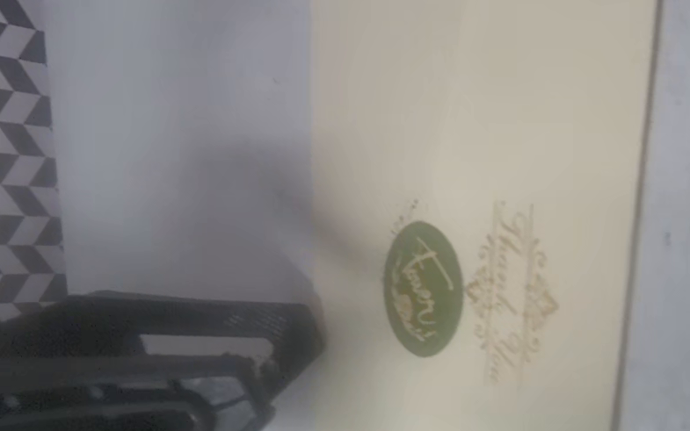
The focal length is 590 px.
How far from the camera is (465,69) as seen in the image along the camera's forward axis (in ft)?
0.421

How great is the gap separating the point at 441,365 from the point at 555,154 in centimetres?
5.2

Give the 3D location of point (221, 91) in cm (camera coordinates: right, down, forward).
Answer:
(-4.3, -3.9, 23.6)

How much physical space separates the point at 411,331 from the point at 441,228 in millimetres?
26

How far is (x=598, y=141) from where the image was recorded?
3.95 inches

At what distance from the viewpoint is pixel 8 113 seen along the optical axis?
583mm

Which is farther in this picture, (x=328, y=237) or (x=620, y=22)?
(x=328, y=237)

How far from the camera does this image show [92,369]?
13.1 cm

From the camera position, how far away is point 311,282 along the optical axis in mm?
182

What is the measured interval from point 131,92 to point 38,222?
12.27 inches

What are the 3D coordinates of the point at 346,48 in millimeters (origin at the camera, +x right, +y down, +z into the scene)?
(2, -39, 166)

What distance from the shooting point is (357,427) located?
16.2 centimetres

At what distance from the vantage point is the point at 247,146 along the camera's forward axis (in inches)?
8.62

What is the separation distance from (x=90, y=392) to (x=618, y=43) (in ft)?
0.407

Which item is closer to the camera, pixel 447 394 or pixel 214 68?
pixel 447 394

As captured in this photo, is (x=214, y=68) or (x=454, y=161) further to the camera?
(x=214, y=68)

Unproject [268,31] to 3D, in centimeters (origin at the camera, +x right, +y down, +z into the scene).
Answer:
(-2.2, -5.1, 20.4)

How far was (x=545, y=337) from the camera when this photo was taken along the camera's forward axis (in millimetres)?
108

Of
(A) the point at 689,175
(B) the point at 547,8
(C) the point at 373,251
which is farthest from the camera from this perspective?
(C) the point at 373,251

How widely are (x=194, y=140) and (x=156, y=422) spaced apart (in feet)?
0.462

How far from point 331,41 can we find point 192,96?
107 millimetres

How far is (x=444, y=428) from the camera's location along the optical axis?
5.17 inches

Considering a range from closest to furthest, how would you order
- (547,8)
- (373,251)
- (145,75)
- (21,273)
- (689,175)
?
(689,175), (547,8), (373,251), (145,75), (21,273)
